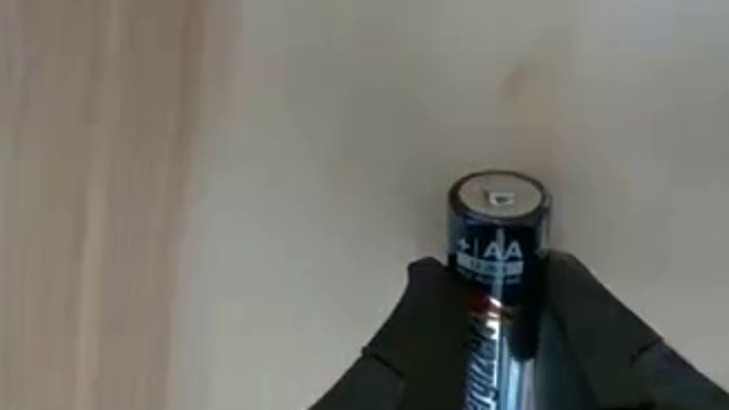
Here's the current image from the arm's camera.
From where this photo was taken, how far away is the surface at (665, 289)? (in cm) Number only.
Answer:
11.4
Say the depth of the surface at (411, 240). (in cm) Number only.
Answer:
11.5
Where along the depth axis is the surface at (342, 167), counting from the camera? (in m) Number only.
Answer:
0.110
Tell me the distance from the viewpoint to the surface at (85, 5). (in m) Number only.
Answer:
0.103
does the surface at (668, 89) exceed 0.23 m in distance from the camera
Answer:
no
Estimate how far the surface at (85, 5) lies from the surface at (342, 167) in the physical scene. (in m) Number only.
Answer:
0.044
